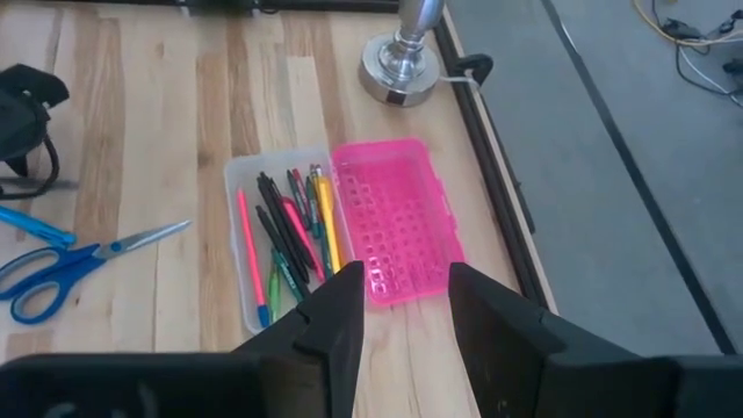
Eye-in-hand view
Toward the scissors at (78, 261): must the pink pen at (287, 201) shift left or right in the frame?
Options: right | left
left
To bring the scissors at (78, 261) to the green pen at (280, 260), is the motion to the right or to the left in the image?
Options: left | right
right
